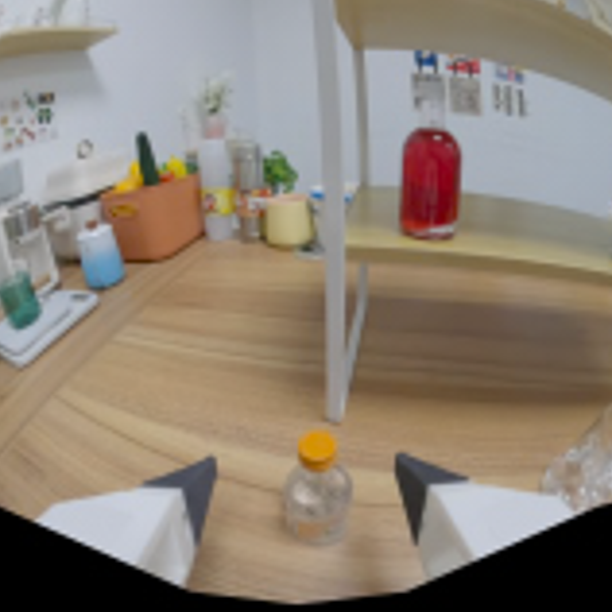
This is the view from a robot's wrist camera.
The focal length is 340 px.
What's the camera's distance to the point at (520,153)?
About 1.55 m.
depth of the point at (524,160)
About 1.57 m.
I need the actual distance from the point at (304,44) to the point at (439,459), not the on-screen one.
About 2.11 m.
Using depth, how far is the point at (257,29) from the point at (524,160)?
About 1.80 m.
